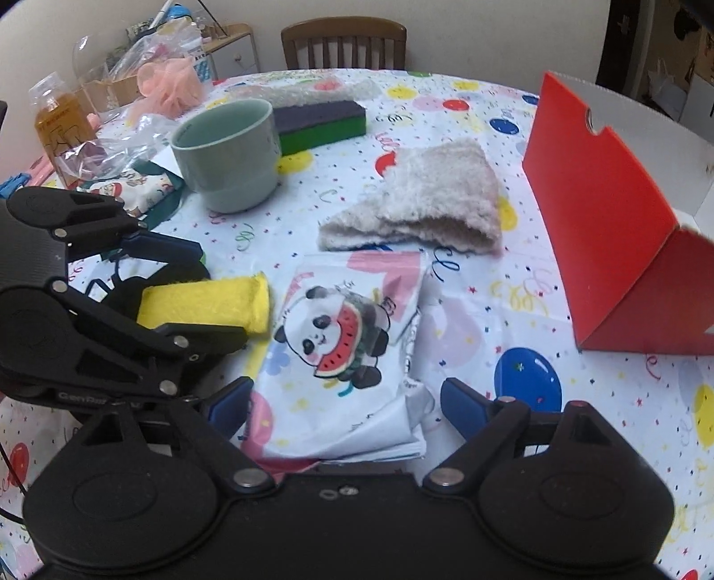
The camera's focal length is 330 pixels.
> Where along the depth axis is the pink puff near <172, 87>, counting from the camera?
Roughly 15.4 in from the viewpoint.
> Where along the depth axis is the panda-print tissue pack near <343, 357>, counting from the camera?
Roughly 6.2 in from the viewpoint.
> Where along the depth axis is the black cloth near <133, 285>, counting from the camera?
Roughly 8.3 in from the viewpoint.
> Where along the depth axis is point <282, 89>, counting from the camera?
Roughly 12.6 in from the viewpoint.
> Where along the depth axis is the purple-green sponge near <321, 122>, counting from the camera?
Roughly 11.8 in from the viewpoint.
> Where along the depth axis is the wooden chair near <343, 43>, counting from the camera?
Roughly 36.1 in from the viewpoint.
